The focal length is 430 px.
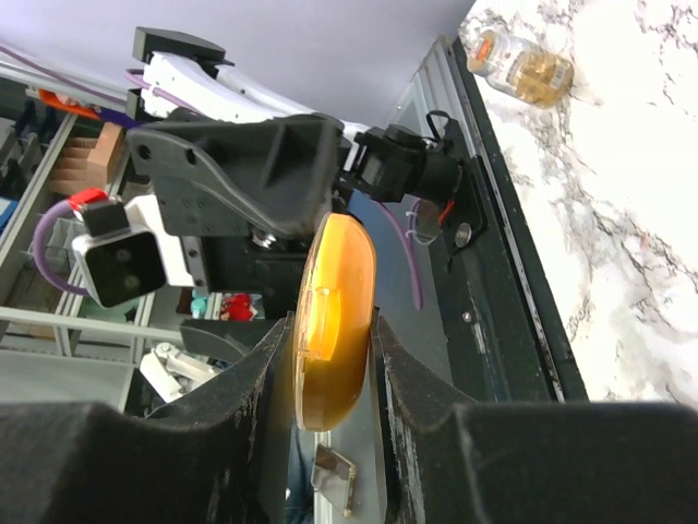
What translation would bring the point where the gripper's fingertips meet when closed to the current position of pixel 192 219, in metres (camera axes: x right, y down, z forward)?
(-0.081, -0.044, 0.085)

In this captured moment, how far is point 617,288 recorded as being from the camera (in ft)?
1.094

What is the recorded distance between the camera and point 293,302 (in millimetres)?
253

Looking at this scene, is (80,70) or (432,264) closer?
(432,264)

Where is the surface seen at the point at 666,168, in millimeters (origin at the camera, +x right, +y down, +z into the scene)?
(236, -71, 316)

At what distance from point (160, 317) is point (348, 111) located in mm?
1679

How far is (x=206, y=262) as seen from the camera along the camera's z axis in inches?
9.95

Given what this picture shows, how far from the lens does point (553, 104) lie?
1.425 ft

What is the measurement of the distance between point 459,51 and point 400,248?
12.17 inches

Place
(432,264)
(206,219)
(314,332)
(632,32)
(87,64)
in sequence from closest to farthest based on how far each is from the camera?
(314,332) < (206,219) < (632,32) < (432,264) < (87,64)

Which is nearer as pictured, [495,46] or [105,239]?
[105,239]

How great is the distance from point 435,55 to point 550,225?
0.426 m

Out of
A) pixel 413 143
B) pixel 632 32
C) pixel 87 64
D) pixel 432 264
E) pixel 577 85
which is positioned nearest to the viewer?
pixel 632 32

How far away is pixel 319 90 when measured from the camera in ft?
2.533

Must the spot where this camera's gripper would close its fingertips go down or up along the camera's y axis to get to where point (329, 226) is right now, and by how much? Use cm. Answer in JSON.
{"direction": "up", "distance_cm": 3.1}

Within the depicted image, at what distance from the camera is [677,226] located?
11.86 inches

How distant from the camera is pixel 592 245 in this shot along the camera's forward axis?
363mm

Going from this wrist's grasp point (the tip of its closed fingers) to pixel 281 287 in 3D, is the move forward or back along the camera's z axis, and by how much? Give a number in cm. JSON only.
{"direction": "forward", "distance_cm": 10.0}

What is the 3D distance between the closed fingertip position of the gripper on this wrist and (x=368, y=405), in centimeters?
56.4

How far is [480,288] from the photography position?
483 mm

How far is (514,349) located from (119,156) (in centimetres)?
245.8

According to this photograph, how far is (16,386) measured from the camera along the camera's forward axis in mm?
2117

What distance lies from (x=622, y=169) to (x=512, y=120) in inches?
6.73

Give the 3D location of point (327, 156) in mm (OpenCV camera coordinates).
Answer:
(-10, -46, 183)

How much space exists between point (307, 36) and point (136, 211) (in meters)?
0.555

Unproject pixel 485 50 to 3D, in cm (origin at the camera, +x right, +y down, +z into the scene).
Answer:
(12.5, -20.0, 39.8)

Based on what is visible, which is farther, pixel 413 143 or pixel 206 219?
pixel 413 143
